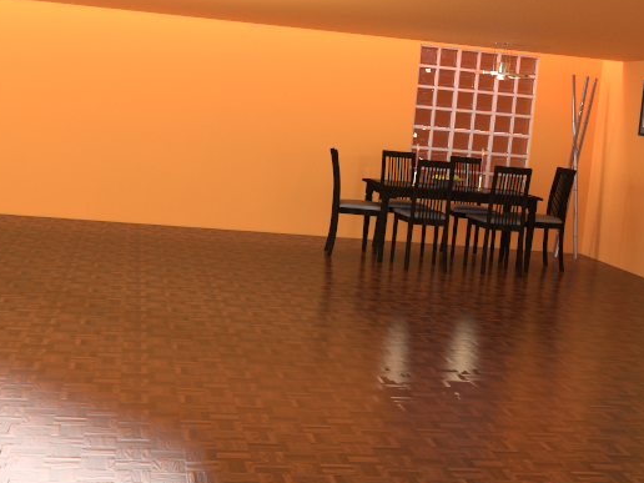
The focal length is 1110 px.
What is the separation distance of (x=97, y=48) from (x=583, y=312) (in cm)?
455

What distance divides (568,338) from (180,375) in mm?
2387

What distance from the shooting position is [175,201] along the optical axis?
9280 mm

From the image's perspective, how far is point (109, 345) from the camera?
16.0 ft

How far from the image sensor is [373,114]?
9.45 meters

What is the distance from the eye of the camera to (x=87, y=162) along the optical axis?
29.9ft

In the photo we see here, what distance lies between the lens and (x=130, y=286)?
6.32 meters

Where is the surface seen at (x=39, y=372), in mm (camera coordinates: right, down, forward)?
(-1091, 505, 4316)

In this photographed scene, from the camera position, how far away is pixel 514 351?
549 centimetres

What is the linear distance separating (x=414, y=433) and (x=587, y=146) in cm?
640

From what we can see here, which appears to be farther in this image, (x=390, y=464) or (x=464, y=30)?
(x=464, y=30)

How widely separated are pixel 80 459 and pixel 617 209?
6.77 metres

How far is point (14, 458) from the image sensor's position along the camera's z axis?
3.33 meters

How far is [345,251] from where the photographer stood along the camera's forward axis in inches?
341

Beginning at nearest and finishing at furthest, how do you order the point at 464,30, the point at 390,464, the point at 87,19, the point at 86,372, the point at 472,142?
the point at 390,464 < the point at 86,372 < the point at 464,30 < the point at 87,19 < the point at 472,142

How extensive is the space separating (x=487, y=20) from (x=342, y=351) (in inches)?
98.2

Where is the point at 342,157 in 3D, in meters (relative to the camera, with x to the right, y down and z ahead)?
(0.18, -0.72, 9.46)

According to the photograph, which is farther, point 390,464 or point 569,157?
point 569,157

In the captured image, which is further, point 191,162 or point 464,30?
point 191,162

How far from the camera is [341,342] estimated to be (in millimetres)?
5332

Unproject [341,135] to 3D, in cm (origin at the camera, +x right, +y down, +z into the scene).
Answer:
(17, -91, 943)

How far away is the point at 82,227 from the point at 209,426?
5.12 meters

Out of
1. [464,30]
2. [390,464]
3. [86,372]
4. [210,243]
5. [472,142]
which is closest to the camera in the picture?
[390,464]
